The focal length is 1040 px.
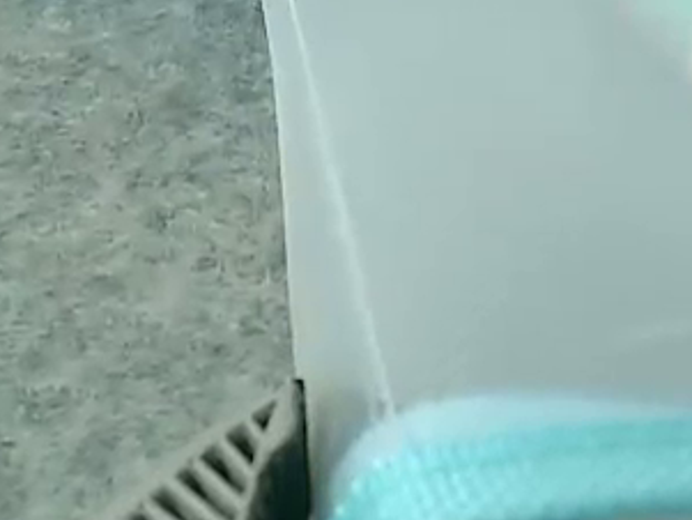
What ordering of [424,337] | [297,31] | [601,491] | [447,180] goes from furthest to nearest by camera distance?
[297,31] > [447,180] > [424,337] > [601,491]

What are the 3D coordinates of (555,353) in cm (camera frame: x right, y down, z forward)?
(3.8, 1.7, 18.7)

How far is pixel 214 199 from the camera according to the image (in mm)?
228

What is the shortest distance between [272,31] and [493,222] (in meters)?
0.08

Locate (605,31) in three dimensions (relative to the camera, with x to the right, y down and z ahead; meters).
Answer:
(0.059, -0.052, 0.232)

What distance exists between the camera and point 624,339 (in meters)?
0.19

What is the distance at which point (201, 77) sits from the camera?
246 mm

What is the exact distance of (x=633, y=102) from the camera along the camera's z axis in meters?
0.22

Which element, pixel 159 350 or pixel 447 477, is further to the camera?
pixel 159 350

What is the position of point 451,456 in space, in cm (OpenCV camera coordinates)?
(1.0, 2.0, 10.2)

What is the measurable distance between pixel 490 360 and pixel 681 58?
89 millimetres

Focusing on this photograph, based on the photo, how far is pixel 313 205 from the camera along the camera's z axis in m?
0.21

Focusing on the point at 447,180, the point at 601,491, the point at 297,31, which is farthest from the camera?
the point at 297,31

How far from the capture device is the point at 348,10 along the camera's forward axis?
239mm

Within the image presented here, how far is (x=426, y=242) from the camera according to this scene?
0.20m

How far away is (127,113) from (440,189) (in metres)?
0.08

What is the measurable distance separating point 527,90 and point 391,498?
0.457 ft

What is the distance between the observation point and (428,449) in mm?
103

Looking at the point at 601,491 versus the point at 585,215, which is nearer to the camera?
the point at 601,491

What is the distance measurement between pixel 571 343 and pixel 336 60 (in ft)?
0.28

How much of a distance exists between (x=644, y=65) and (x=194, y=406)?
0.12 m

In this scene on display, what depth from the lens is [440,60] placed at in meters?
0.23
